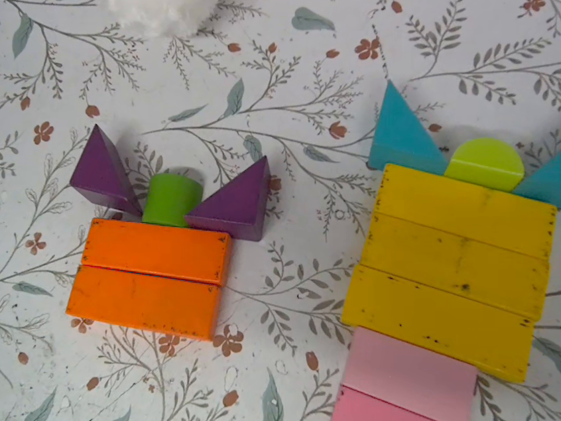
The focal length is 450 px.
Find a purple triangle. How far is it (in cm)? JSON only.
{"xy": [100, 180], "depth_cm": 27.3}
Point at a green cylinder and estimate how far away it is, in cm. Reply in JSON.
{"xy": [175, 194], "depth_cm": 27.6}
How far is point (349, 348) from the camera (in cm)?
24.6
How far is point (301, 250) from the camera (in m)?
0.268
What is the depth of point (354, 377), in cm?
22.7
